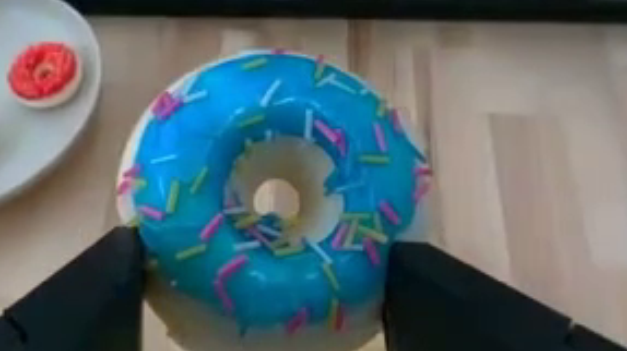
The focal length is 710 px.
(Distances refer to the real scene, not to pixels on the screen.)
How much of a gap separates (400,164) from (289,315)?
28 mm

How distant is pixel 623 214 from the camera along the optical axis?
1.404ft

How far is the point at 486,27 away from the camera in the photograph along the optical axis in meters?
0.507

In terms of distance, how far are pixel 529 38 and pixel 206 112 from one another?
0.438 m

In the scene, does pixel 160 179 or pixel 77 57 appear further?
pixel 77 57

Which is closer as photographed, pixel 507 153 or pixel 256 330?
pixel 256 330

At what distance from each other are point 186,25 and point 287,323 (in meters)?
0.432

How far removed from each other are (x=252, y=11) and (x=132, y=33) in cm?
8.8

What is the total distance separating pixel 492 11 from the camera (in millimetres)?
504

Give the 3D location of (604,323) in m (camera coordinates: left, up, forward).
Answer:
(-0.146, -0.075, 0.391)

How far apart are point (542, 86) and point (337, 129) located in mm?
402

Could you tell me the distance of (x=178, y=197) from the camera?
0.099 meters

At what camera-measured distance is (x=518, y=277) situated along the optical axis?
0.403 m

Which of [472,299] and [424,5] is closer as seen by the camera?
[472,299]

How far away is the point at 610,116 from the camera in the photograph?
46.7cm

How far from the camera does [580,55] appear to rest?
494 mm

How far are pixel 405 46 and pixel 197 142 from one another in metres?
0.409

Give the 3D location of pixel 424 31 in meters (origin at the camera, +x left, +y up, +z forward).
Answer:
(-0.075, 0.100, 0.503)

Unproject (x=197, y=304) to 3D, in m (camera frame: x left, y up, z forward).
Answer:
(0.016, -0.018, 0.099)

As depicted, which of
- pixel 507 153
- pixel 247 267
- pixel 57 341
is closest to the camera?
pixel 57 341

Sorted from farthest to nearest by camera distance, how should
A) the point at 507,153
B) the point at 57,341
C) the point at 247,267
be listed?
the point at 507,153, the point at 247,267, the point at 57,341

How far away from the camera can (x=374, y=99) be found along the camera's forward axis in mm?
111

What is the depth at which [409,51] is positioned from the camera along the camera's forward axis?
49.3cm
